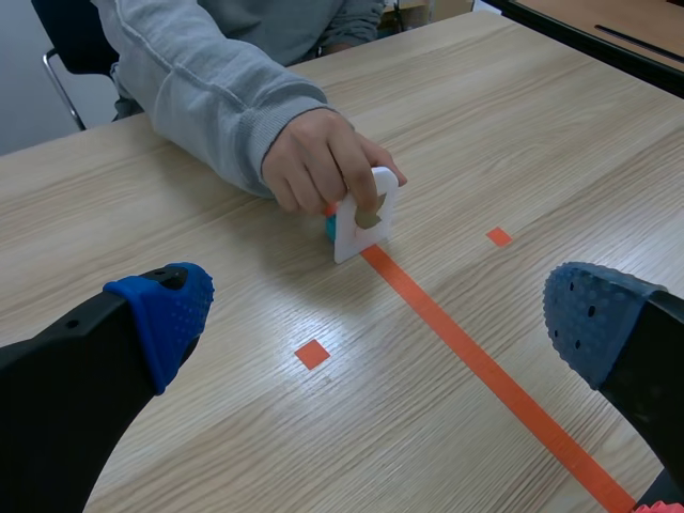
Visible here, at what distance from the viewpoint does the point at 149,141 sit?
45.3cm

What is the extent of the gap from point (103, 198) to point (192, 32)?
0.589 feet

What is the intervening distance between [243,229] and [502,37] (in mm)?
509

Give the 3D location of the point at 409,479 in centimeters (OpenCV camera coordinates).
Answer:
(4.1, 13.7, 26.6)

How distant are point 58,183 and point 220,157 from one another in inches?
7.33

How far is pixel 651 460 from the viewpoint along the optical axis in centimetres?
27.7

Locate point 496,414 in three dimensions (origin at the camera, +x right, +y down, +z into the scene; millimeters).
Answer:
(105, 105, 292)

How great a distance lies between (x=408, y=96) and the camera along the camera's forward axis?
0.515 metres

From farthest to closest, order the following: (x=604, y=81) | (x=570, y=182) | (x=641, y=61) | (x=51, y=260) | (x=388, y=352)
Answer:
1. (x=641, y=61)
2. (x=604, y=81)
3. (x=570, y=182)
4. (x=51, y=260)
5. (x=388, y=352)

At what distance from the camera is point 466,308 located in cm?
34.0

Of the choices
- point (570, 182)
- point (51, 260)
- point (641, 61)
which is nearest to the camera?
point (51, 260)

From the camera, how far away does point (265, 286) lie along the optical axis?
34.6 centimetres

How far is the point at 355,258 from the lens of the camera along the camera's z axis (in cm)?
36.7

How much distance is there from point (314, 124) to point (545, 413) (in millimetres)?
263

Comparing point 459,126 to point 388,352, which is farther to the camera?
point 459,126

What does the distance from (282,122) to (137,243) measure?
170 millimetres

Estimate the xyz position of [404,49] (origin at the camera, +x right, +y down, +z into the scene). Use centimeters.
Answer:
(8.2, -30.2, 58.7)

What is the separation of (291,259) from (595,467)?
0.268m

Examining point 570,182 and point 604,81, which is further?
point 604,81

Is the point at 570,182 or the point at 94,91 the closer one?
the point at 570,182

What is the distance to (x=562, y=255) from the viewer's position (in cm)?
37.4

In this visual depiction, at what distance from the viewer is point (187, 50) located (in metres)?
0.374

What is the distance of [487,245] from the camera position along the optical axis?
1.245 ft
